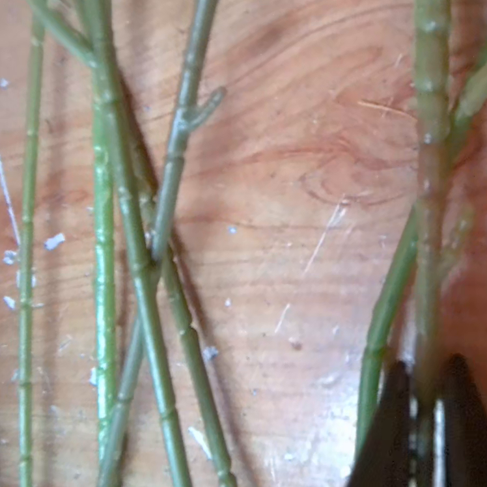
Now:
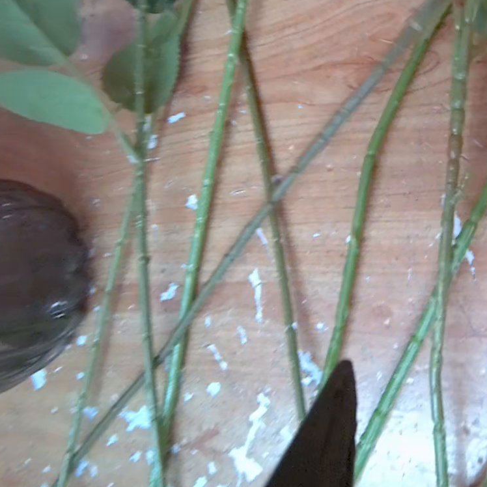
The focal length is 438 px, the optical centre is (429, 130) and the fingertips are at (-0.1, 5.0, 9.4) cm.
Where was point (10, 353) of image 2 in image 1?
out of view
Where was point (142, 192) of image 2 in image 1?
[30, 355]
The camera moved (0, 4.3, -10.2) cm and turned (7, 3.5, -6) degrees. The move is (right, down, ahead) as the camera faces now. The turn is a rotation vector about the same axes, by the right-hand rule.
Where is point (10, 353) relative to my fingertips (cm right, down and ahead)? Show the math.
Match in image 1: out of view, so can't triangulate
Depth ≈ 20.8 cm
Right of the camera ≈ -19.9 cm
Down from the camera ≈ 10.0 cm
Offset = (right, down, depth) − fingertips = (-19.9, 10.0, 20.8) − (-0.1, 5.0, 9.4) = (-19.8, 5.0, 11.4) cm
Between the fingers? no
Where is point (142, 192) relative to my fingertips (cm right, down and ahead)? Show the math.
Match in image 1: (30, 355)
Lens distortion: small
With the camera's turn undone = (30, 355) rotated by (-7, -3.5, 6) degrees = (-82, 393)
Shift in x = -82 − 142 = -224 px
Pixels from centre = -82 − 429 = -511 px
Depth = (focal length × move right − pixels from centre × move ahead) ÷ shift = (438 × 0 − (-511) × (-10.2)) ÷ (-224) = (0 − 5212.2) ÷ (-224) = -5212.2 ÷ (-224) = 23.3 cm
Right of the camera ≈ -15.3 cm
Down from the camera ≈ 3.1 cm
Offset = (right, down, depth) − fingertips = (-15.3, 3.1, 23.3) − (-0.1, 5.0, 9.4) = (-15.2, -1.9, 13.9) cm
Between the fingers? no
